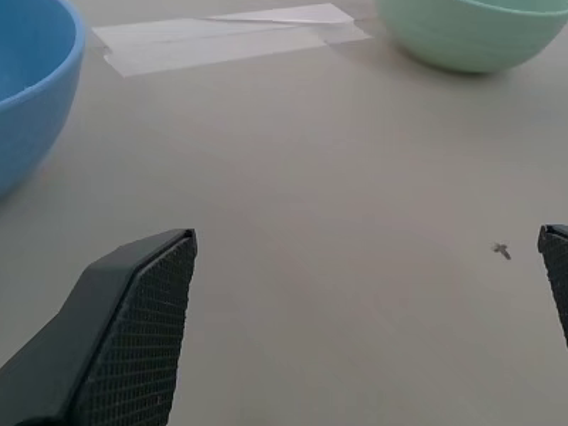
Question: For the point at x=439, y=196 and the point at x=301, y=26, which is farther from the camera?
Answer: point at x=301, y=26

Question: For the point at x=169, y=266 and the point at x=327, y=314, which is farther from the camera?
Answer: point at x=327, y=314

Question: For the point at x=342, y=382 and the point at x=465, y=139, which is farther from the camera?
Answer: point at x=465, y=139

Question: What's the camera depth reading for the point at x=344, y=372? Report lengths in centimetres. Just the number.
Answer: 17.9

